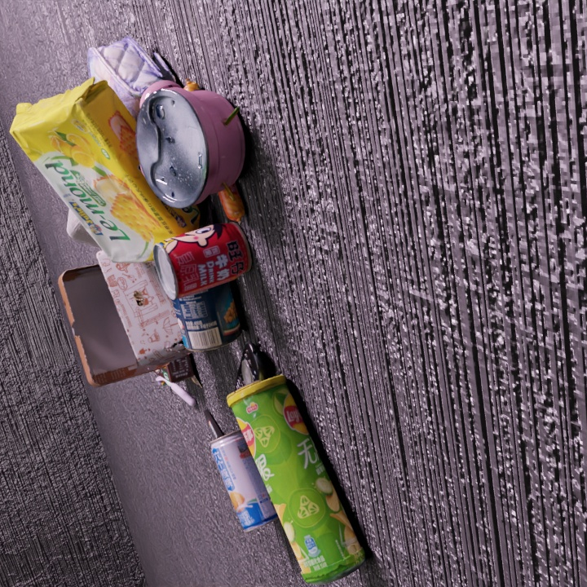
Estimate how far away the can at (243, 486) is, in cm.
106.4
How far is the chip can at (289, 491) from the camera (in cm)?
81.2
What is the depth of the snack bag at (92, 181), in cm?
89.2
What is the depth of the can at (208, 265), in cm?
82.7
